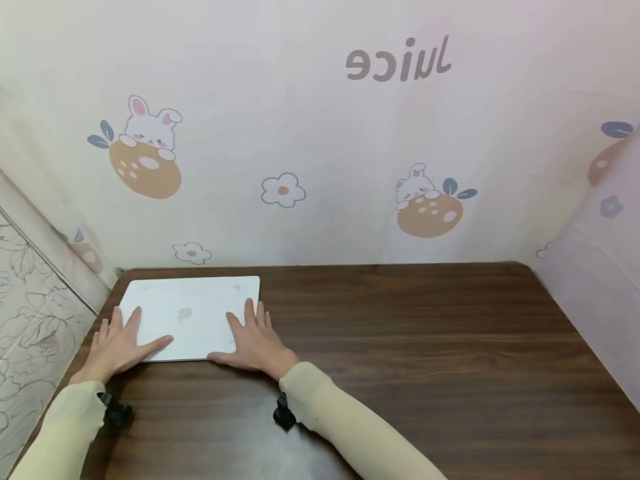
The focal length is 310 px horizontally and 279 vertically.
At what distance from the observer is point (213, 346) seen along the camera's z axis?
56.7 centimetres

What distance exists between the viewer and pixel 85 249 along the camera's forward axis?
600 mm

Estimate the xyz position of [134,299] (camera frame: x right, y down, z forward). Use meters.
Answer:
(-0.411, 0.146, 0.665)

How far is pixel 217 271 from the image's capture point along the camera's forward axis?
2.505 ft

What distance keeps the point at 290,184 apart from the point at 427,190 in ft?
0.90

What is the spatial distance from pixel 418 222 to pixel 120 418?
0.67 meters

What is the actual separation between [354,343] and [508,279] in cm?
41.9

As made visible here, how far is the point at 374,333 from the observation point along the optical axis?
2.063 feet

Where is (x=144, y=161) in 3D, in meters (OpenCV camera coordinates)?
(-0.306, -0.152, 0.525)

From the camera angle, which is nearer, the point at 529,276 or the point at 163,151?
the point at 163,151

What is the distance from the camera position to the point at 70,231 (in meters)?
0.55

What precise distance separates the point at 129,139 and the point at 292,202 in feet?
1.00

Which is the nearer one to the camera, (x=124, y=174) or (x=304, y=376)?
(x=304, y=376)

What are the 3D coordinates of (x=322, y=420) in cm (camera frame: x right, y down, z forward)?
(0.3, 27.5, 42.6)

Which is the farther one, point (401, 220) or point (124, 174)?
point (401, 220)

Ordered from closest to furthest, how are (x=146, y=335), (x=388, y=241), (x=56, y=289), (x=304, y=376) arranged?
(x=304, y=376), (x=56, y=289), (x=146, y=335), (x=388, y=241)

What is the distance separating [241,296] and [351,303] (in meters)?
0.24

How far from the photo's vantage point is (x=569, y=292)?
0.68m

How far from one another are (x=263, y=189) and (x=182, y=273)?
0.34 m

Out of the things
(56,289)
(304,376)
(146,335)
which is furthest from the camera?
(146,335)

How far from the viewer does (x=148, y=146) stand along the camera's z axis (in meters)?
0.50

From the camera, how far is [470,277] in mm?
764

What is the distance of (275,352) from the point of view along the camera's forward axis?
1.741 ft
